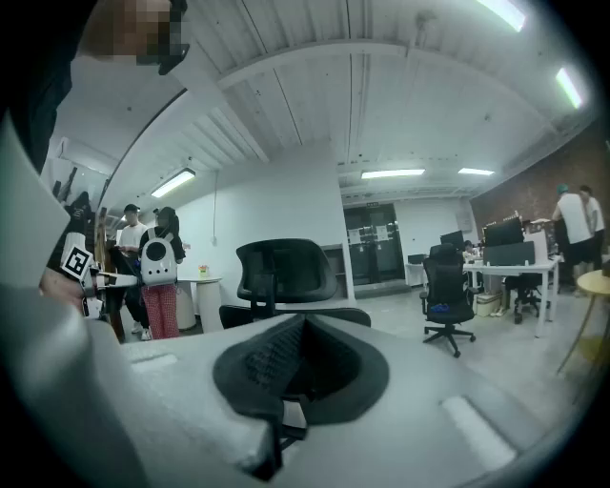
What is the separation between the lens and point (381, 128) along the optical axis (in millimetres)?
1798

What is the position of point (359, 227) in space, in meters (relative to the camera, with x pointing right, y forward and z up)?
(1.779, 4.464, 0.474)

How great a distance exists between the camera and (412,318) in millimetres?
2005

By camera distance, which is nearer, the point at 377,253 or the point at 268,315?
the point at 268,315

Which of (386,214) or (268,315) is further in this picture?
(386,214)

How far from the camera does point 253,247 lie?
0.454 m

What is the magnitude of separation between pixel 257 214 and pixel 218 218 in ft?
2.641

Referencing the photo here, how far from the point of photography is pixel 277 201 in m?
2.047

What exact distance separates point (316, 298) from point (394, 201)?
5.129 m

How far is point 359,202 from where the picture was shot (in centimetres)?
407.2

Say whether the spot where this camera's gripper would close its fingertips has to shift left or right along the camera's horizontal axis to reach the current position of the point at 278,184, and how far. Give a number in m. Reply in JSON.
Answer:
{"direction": "left", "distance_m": 0.386}

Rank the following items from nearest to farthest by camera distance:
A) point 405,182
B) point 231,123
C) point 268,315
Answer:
point 268,315 < point 231,123 < point 405,182

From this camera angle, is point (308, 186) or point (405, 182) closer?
point (308, 186)

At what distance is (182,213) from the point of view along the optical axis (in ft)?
8.341

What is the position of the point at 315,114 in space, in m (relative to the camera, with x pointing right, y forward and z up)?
(0.155, 1.591, 1.742)

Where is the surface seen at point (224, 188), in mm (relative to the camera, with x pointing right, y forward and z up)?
(-1462, 2344, 981)

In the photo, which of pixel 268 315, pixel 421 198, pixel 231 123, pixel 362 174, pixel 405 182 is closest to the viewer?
pixel 268 315

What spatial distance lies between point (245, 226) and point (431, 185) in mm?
4966

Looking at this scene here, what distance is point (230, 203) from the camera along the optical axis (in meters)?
2.256

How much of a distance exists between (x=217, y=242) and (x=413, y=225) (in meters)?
5.419

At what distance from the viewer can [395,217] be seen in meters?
4.298

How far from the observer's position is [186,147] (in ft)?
5.464

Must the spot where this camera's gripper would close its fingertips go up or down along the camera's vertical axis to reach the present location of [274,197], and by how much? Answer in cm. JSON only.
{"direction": "up", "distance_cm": 71.1}

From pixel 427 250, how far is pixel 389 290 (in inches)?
74.11

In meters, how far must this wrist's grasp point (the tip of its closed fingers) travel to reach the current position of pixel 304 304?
1.548

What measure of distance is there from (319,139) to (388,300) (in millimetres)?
3859

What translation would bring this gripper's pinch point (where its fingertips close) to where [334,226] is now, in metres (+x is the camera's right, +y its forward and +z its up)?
(0.386, 1.719, 0.255)
